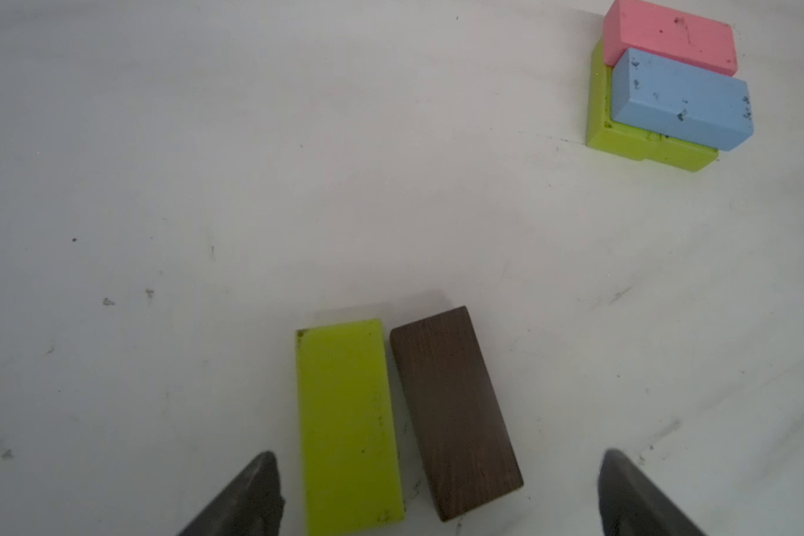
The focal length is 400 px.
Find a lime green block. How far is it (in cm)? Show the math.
Pixel: (350, 462)
Edge pixels: (301, 435), (393, 425)
Size in the image = √((393 - 301)² + (435 - 425)²) = 93 px
Actual size ≈ 2.9 cm
Depth = focal length · actual size / size in the image = 400 · 2.9 / 93 = 12.5 cm
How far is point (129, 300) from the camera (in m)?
0.144
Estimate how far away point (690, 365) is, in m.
0.170
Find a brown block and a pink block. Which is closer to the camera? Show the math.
Brown block: at (444, 379), depth ≈ 13.8 cm
Pink block: at (688, 37), depth ≈ 18.9 cm
Compare the depths: 13.8 < 18.9
Closer: brown block
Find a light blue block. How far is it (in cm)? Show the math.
Pixel: (684, 102)
Edge pixels: (612, 81), (752, 119)
Size in the image = √((752 - 612)² + (119 - 81)²) = 145 px
Actual size ≈ 6.4 cm
Depth = focal length · actual size / size in the image = 400 · 6.4 / 145 = 17.7 cm
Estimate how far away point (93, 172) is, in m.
0.157
